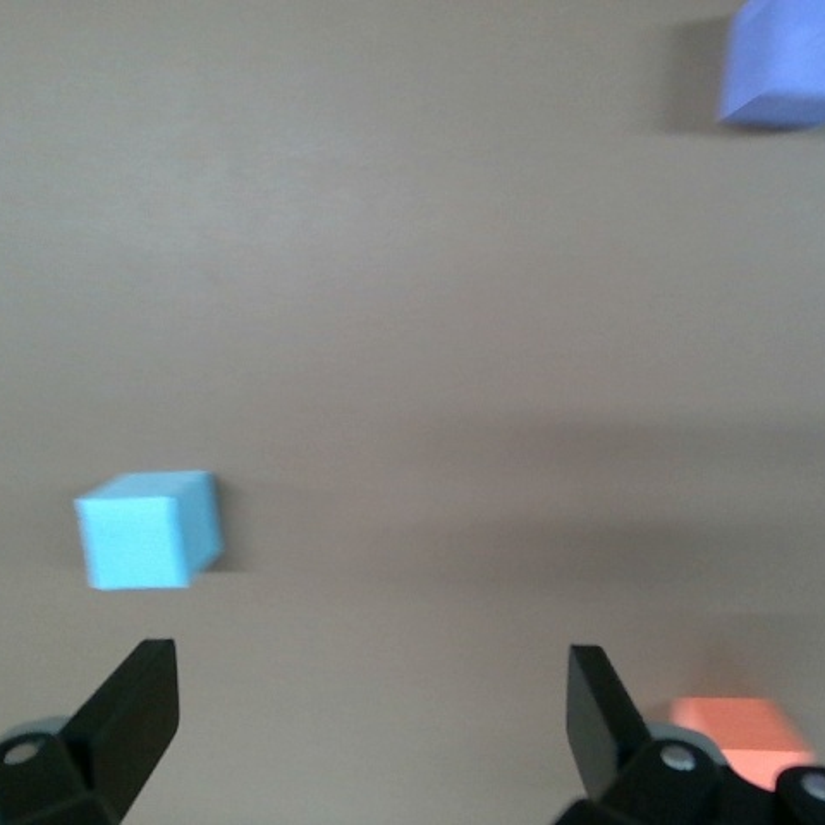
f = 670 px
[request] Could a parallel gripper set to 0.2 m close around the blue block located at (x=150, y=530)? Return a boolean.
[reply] True
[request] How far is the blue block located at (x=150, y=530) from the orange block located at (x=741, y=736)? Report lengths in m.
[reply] 0.402
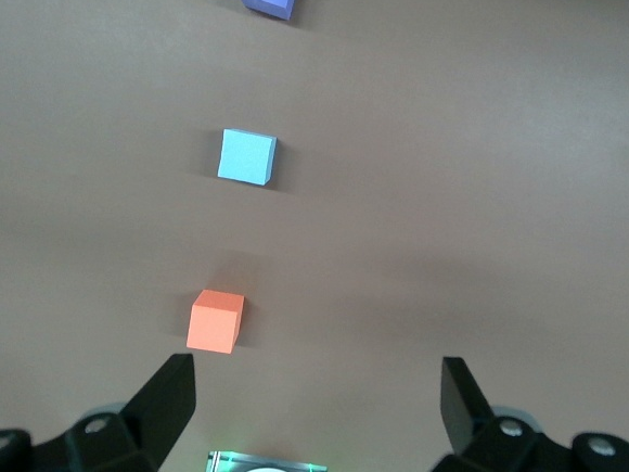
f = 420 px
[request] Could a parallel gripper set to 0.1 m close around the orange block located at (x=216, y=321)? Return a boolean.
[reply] True
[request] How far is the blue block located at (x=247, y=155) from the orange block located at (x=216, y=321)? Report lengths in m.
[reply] 0.228
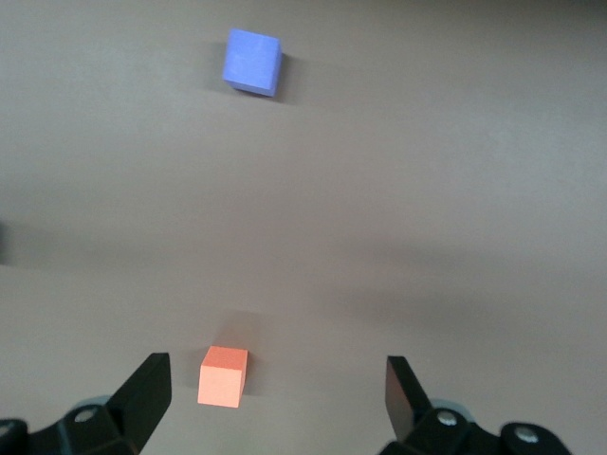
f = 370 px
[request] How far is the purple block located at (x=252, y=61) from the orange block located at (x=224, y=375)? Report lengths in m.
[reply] 0.429
